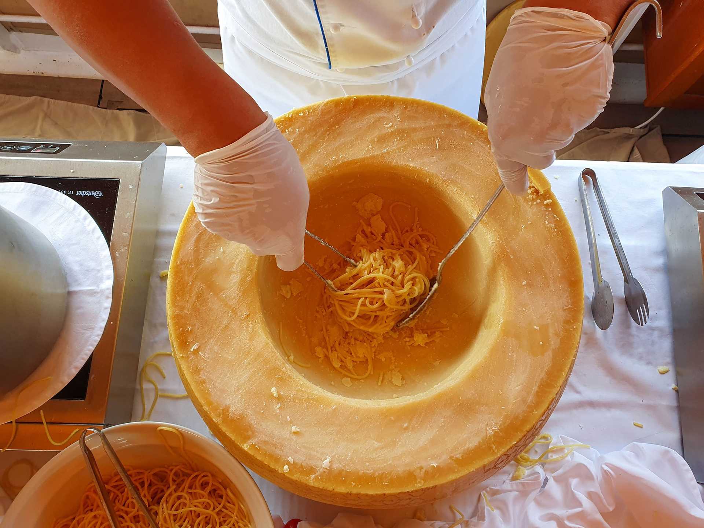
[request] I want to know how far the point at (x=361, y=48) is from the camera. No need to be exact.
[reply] 30 inches
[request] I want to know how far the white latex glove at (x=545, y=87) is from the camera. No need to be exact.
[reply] 22 inches
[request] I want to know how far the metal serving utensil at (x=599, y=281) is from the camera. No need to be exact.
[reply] 30 inches
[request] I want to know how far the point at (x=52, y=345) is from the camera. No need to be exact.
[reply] 26 inches
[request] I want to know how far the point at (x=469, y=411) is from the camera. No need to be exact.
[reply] 22 inches
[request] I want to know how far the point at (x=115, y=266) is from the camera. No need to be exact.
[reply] 28 inches
